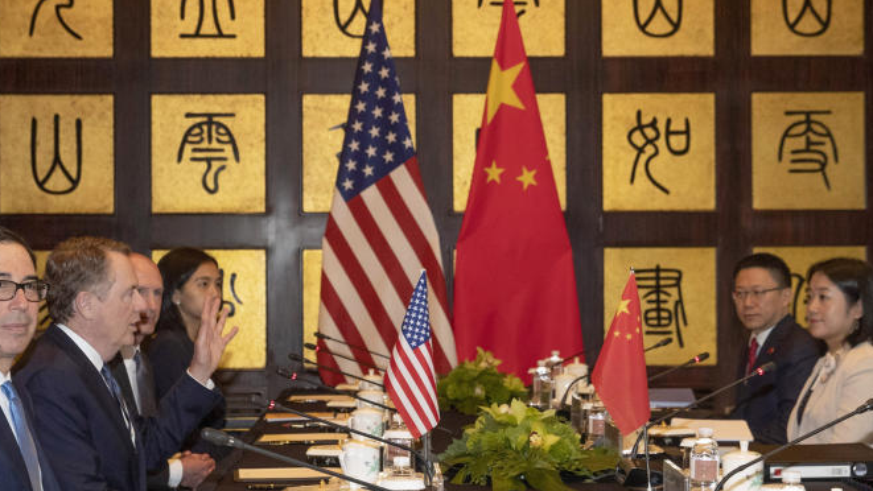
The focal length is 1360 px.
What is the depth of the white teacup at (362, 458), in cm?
300.4
